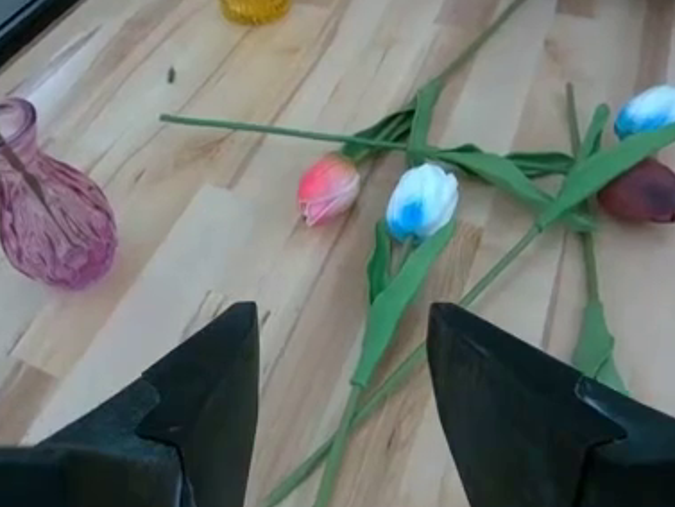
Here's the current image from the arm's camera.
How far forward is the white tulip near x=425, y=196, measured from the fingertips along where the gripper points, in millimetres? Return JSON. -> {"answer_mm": 211}
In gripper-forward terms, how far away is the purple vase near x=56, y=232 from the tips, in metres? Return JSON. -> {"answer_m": 0.18}
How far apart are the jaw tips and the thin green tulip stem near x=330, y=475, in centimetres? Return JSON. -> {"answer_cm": 18}
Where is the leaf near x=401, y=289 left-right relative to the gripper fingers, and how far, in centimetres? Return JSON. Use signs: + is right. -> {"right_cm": 5}
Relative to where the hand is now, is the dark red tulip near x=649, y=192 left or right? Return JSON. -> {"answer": "right"}
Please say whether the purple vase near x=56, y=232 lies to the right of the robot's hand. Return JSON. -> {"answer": false}
